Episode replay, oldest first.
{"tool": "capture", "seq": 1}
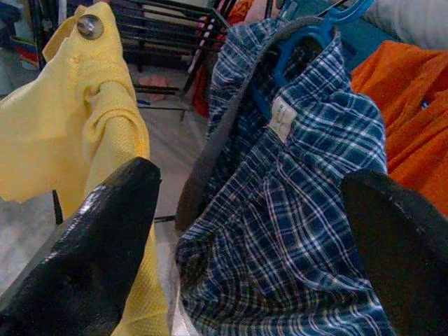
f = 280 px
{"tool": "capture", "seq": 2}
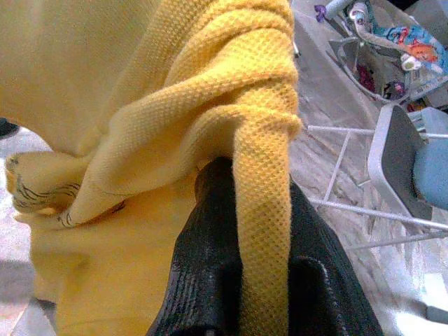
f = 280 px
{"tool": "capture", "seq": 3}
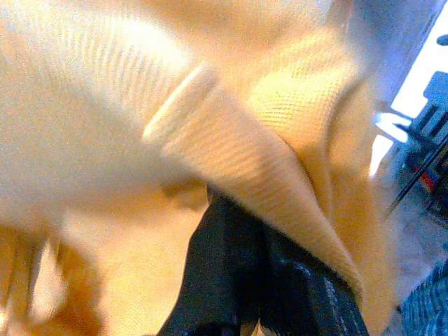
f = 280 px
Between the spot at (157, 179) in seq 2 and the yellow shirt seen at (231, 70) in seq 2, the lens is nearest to the yellow shirt seen at (231, 70) in seq 2.
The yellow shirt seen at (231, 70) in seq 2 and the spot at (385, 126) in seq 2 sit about 98.5 cm from each other.
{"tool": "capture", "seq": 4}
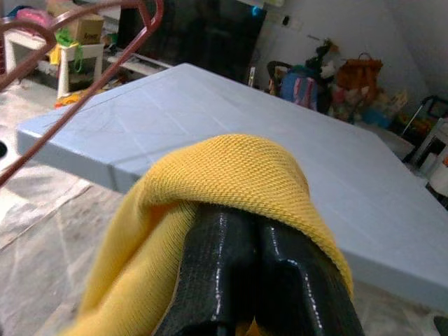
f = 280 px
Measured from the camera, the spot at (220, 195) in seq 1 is 33.9 cm away.
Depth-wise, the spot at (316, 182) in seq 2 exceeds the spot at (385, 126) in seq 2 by 32.5 cm.
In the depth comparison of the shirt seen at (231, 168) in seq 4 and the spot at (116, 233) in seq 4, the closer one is the shirt seen at (231, 168) in seq 4.
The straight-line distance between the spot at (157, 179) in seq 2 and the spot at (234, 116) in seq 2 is 4.1 cm.
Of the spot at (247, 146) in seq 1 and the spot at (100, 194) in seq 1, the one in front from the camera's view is the spot at (100, 194) in seq 1.
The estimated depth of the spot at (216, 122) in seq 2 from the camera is 6.3 cm.
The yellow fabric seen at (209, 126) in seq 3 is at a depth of 6.0 cm.
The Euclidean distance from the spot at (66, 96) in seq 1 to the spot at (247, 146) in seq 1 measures 19.6 cm.
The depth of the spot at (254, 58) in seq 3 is 8.6 cm.
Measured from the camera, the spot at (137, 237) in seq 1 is 8.2 cm away.
